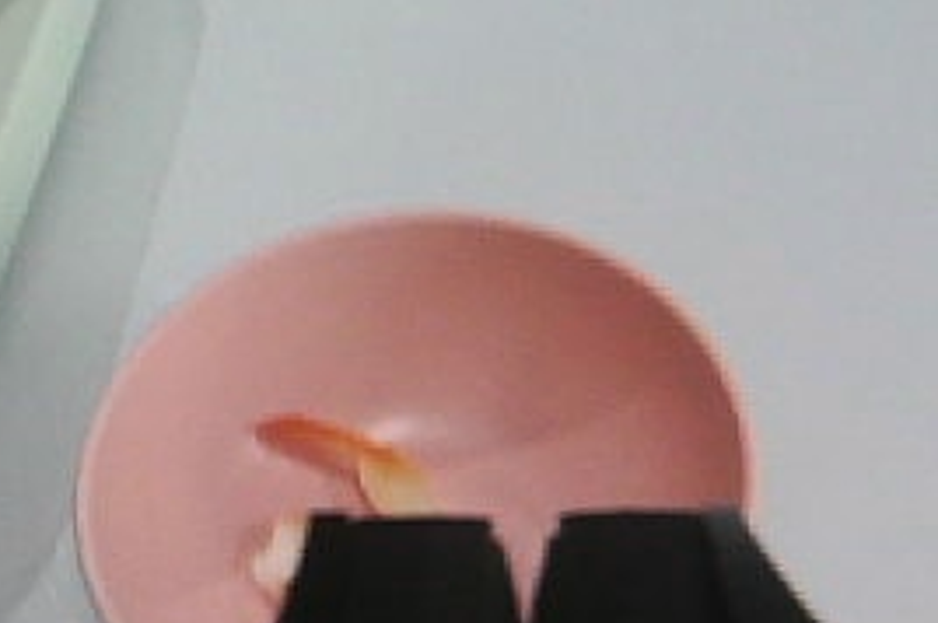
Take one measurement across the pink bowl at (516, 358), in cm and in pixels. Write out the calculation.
Physical span ≈ 13.3 cm
Opposite edges: (82, 544), (685, 318)
Apparent span = √((685 − 82)² + (544 − 318)²) = 644 px
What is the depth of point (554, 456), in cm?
39.4
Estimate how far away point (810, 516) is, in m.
0.403
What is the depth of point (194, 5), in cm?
53.1
